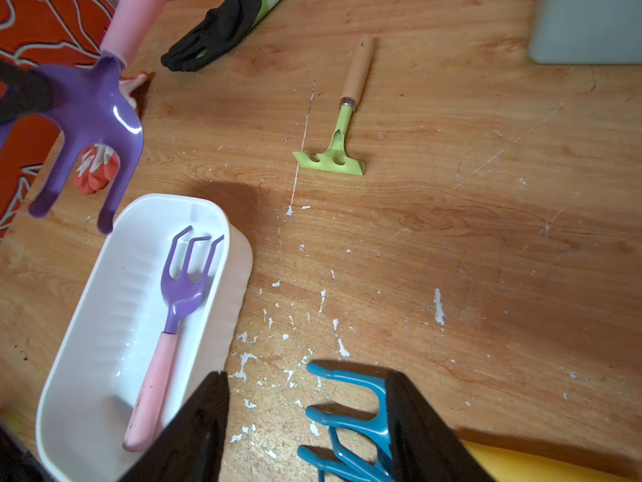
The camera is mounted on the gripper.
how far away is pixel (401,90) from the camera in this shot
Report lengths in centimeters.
~31 centimeters

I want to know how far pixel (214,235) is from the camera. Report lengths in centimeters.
~32 centimeters

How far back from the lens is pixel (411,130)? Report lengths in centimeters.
~29 centimeters

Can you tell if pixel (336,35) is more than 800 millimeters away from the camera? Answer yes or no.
no

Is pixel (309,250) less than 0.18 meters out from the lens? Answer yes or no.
no

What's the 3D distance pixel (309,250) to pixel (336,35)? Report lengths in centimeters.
~28 centimeters

